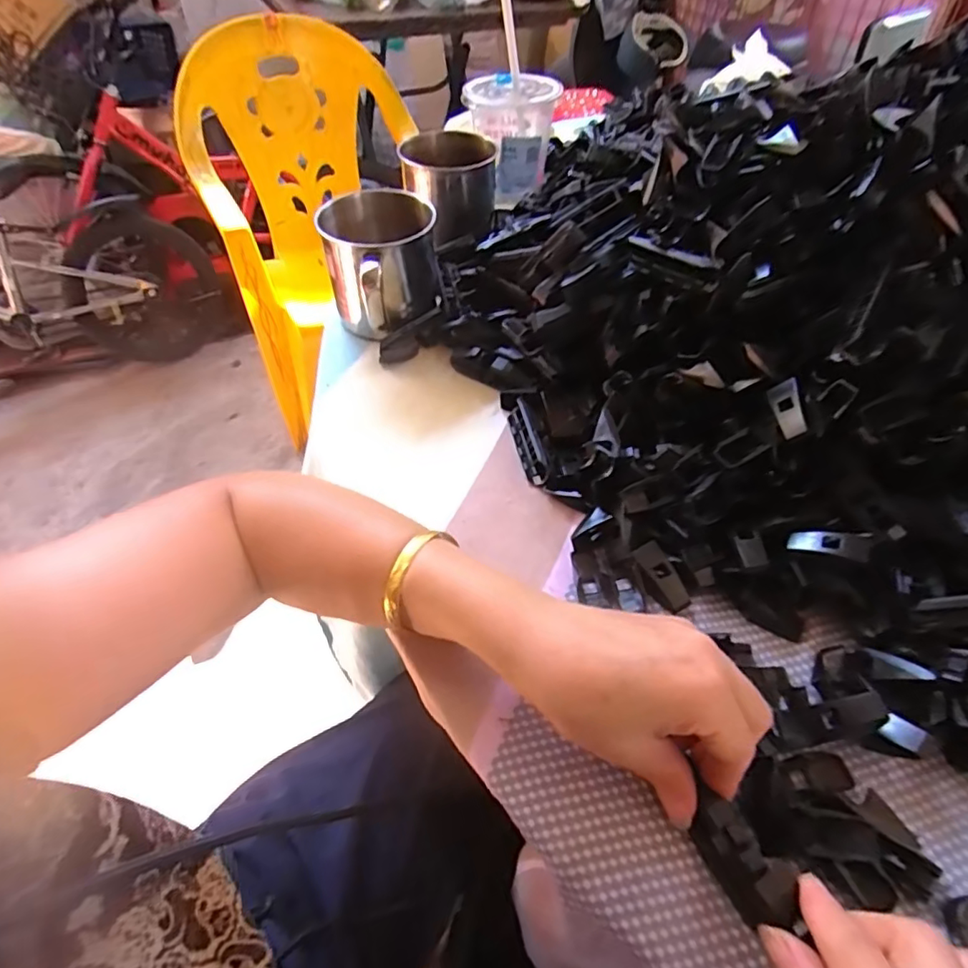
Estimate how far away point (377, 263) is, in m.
0.431
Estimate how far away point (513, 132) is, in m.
0.540
